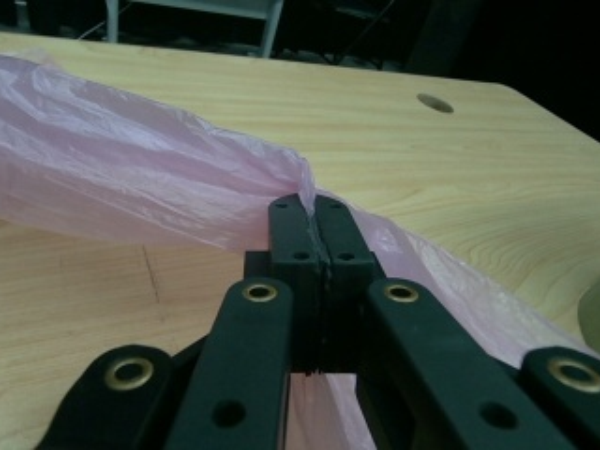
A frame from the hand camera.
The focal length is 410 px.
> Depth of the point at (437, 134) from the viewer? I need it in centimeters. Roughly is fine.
About 45 cm.
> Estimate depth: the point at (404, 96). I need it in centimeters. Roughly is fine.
About 51 cm.
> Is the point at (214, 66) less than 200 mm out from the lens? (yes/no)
No.
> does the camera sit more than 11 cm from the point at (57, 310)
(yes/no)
Yes.
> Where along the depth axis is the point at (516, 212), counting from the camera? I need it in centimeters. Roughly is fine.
About 37 cm.
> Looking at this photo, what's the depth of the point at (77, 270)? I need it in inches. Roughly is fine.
About 7 in.
